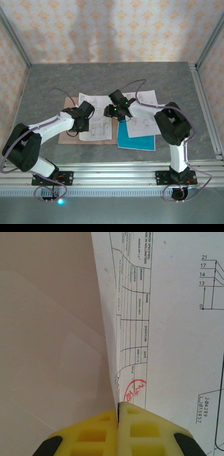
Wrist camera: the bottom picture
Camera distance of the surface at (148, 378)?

The depth is 4.6 in.

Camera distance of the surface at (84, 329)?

The depth is 4.9 in.

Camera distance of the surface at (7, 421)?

The depth is 5.6 in.

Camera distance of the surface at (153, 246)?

The depth is 4.2 in.

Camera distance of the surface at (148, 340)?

The depth is 4.4 in.

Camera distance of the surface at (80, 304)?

The depth is 4.8 in.

